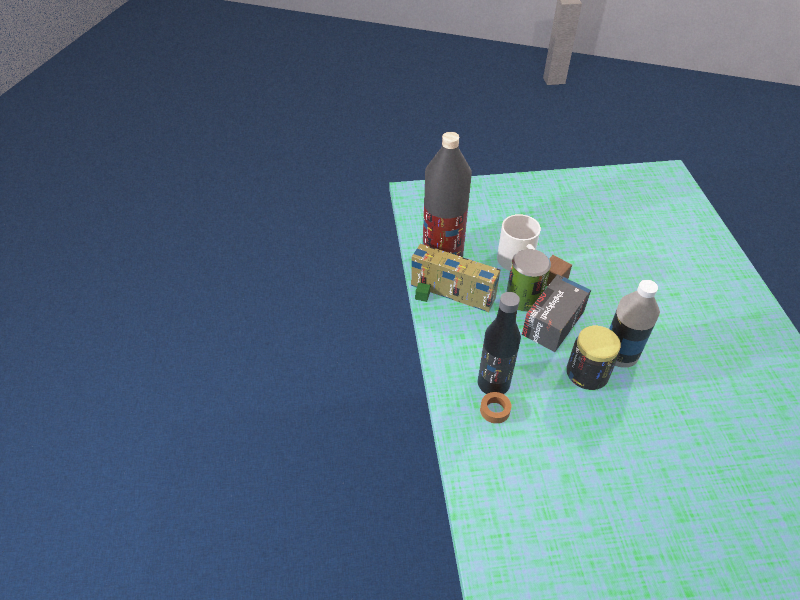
- the jar at pixel (593, 357) depth: 1.11 metres
- more remote of point (39, 354) and the mug at pixel (519, 231): Point (39, 354)
- front-most of point (487, 248), the box at pixel (555, 312): The box at pixel (555, 312)
- range to point (601, 362): 1.11 metres
- farther of point (361, 163) and point (616, 294): Point (361, 163)
- closer to camera (point (495, 383) vs point (243, 386)): Point (495, 383)
